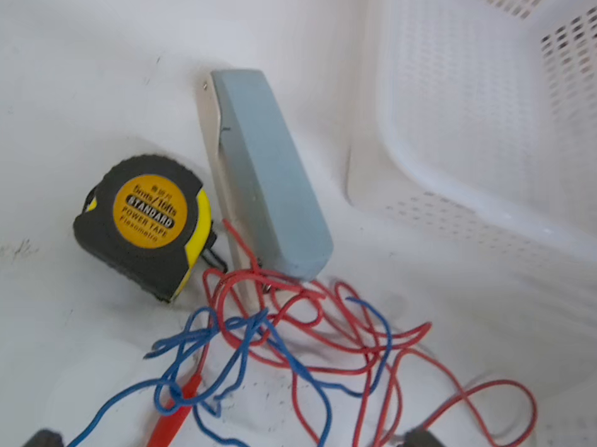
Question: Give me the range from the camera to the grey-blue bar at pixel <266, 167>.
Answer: About 241 millimetres

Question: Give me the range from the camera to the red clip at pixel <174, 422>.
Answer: About 219 millimetres

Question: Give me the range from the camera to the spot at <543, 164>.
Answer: About 425 millimetres

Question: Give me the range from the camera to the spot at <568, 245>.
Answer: About 245 millimetres

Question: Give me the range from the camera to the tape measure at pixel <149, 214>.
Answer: About 226 millimetres

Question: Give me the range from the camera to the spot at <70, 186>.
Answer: About 247 millimetres

